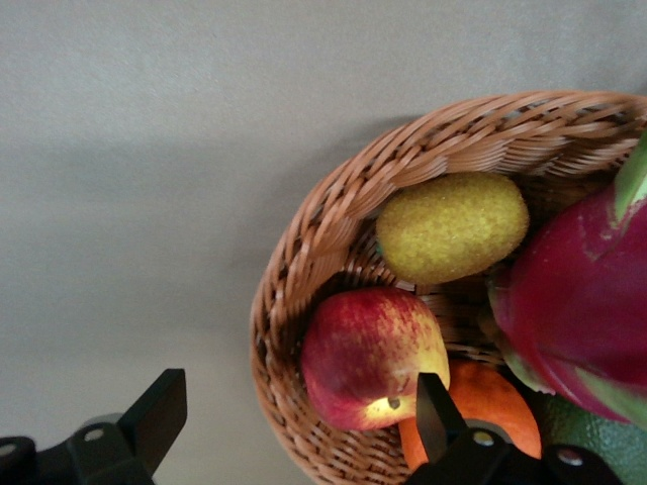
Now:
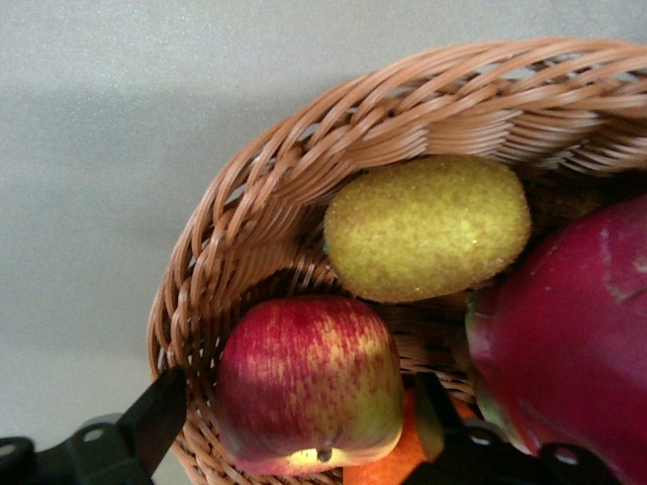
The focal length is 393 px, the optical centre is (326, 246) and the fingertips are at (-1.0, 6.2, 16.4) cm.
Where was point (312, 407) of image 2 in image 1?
[386, 362]
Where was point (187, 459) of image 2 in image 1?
[278, 428]
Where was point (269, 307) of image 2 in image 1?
[339, 298]
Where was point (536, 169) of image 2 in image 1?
[528, 176]
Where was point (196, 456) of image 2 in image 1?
[286, 424]
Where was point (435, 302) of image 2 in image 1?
[460, 287]
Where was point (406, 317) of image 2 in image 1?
[438, 303]
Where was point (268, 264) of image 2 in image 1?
[330, 268]
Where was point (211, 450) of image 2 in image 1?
[297, 418]
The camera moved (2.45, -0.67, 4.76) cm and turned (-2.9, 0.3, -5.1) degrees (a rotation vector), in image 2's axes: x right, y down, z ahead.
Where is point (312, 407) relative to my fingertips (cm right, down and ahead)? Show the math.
Same point in image 1: (386, 362)
Lens distortion: small
Corrected for the turn = (386, 362) rotated by (2.9, -0.3, 5.1) degrees = (374, 345)
Shift in x = 374 − 312 = 62 px
Pixels from centre = 374 − 326 = 48 px
Depth = (focal length × move right − pixels from centre × move ahead) ÷ shift = (393 × 2.45 − 48 × 4.76) ÷ 62 = (962.85 − 228.48) ÷ 62 = 734.37 ÷ 62 = 11.8 cm
Right of the camera = (x − centre x) × depth ÷ focal length = (312 − 326) × 11.8 ÷ 393 = -0.4 cm
Down from the camera = (y − centre y) × depth ÷ focal length = (407 − 246) × 11.8 ÷ 393 = 4.8 cm
From the fingertips = (right, down, depth) − fingertips = (-0.4, 4.8, 11.8) − (-1.0, 6.2, 16.4) = (0.6, -1.4, -4.6) cm
If I closed now, would that point be between the fingertips? maybe
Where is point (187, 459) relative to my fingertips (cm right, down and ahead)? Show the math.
Same point in image 1: (278, 428)
Lens distortion: small
Corrected for the turn = (278, 428) rotated by (2.9, -0.3, 5.1) degrees = (262, 400)
Shift in x = 262 − 187 = 75 px
Pixels from centre = 262 − 326 = -64 px
Depth = (focal length × move right − pixels from centre × move ahead) ÷ shift = (393 × 2.45 − (-64) × 4.76) ÷ 75 = (962.85 − (-304.64)) ÷ 75 = 1267.49 ÷ 75 = 16.9 cm
Right of the camera = (x − centre x) × depth ÷ focal length = (187 − 326) × 16.9 ÷ 393 = -6.0 cm
Down from the camera = (y − centre y) × depth ÷ focal length = (459 − 246) × 16.9 ÷ 393 = 9.2 cm
From the fingertips = (right, down, depth) − fingertips = (-6.0, 9.2, 16.9) − (-1.0, 6.2, 16.4) = (-5.0, 3.0, 0.5) cm
If I closed now, would that point be between the fingertips? no
